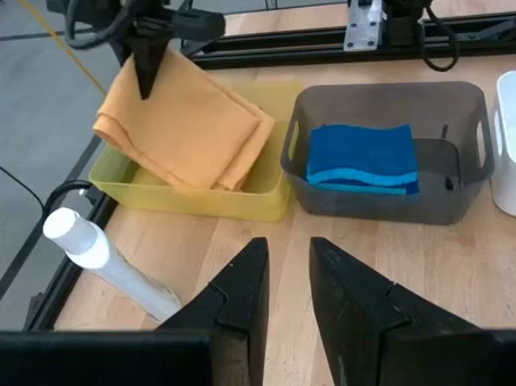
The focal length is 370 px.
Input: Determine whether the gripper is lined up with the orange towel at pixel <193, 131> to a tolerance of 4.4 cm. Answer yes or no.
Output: No
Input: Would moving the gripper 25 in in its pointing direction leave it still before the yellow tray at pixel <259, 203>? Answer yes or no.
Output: No
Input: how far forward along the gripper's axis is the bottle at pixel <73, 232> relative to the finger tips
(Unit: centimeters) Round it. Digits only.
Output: 14
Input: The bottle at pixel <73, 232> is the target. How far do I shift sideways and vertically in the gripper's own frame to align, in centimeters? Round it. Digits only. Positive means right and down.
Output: (-14, 7)
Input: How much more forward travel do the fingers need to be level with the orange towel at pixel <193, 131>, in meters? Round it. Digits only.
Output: 0.34
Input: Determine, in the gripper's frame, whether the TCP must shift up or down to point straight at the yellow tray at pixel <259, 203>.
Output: down
